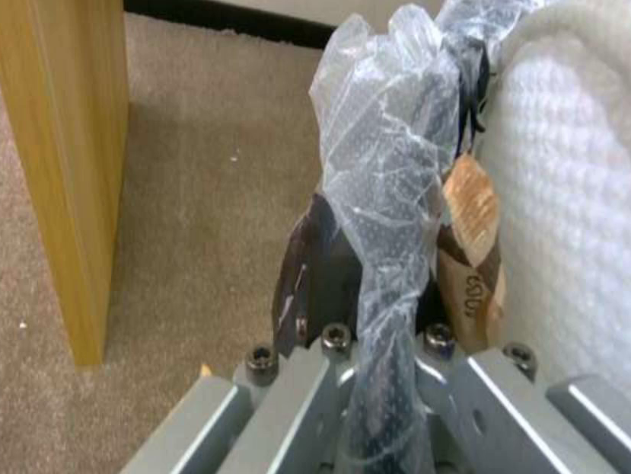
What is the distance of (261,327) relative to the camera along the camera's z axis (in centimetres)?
48.8

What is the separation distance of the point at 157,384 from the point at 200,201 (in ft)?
0.766

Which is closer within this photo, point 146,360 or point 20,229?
point 146,360

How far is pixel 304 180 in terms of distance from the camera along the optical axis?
677 mm

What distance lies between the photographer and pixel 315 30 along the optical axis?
96.2cm

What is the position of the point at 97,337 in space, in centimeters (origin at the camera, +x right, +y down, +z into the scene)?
(-22.9, 8.0, 39.6)

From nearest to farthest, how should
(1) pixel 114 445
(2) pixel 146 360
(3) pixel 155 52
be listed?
(1) pixel 114 445 < (2) pixel 146 360 < (3) pixel 155 52

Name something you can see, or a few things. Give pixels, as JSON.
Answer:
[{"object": "clear plastic bag", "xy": [384, 195]}]

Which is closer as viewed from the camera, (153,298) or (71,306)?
(71,306)

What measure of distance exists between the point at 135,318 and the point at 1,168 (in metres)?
0.277

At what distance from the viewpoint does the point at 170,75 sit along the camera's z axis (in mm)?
743

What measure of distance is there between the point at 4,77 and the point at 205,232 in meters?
0.322

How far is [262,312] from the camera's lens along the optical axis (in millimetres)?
502

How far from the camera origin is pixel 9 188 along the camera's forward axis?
516 mm

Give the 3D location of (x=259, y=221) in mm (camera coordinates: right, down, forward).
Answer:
(-87, -18, 593)

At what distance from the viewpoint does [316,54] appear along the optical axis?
96.0 cm

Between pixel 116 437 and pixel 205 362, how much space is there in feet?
0.347

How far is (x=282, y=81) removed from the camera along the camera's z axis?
0.844m
